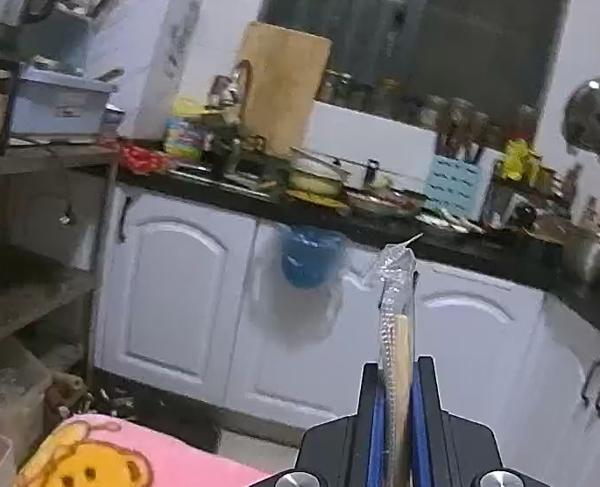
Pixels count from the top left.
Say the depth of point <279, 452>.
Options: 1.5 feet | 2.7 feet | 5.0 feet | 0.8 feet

5.0 feet

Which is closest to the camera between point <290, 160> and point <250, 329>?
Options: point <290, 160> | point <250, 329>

point <250, 329>

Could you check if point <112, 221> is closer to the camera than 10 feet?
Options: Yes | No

Yes

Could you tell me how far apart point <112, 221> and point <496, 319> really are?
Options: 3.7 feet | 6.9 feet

3.7 feet

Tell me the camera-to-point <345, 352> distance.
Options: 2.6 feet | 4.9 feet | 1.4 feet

4.9 feet

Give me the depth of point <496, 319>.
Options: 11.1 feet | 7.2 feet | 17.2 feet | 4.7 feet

4.7 feet

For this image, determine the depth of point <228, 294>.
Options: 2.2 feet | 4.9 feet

4.9 feet

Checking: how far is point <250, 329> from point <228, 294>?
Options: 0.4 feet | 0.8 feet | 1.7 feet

0.4 feet

